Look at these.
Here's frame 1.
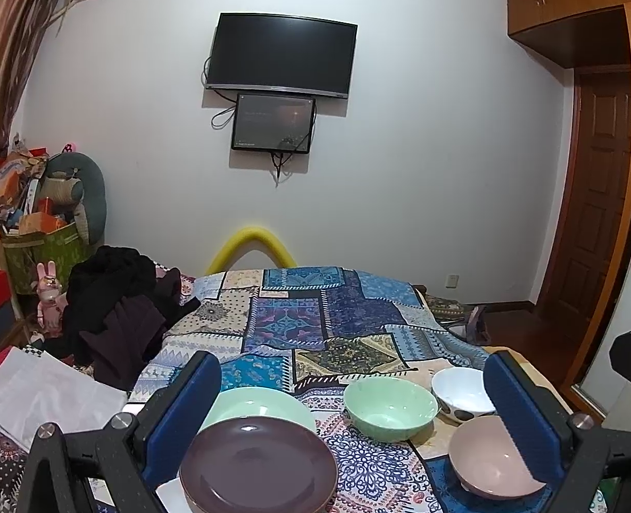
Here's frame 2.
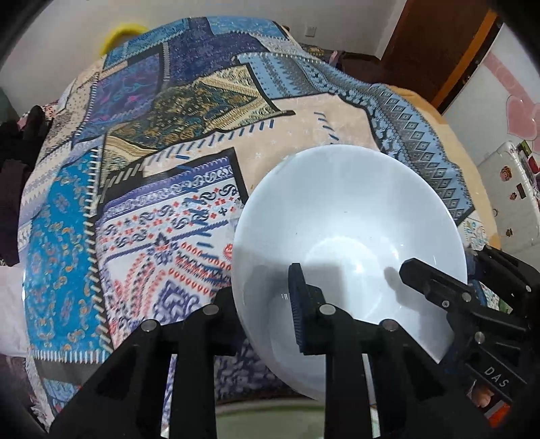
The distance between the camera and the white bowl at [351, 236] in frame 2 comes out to 133mm.
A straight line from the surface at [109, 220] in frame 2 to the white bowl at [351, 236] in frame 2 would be 203mm long.
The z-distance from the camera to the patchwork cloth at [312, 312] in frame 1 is 854mm.
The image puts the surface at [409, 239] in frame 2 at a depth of 119mm.
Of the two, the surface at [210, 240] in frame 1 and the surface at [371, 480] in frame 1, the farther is the surface at [210, 240] in frame 1.
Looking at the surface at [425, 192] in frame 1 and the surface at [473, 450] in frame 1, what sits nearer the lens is the surface at [473, 450] in frame 1.
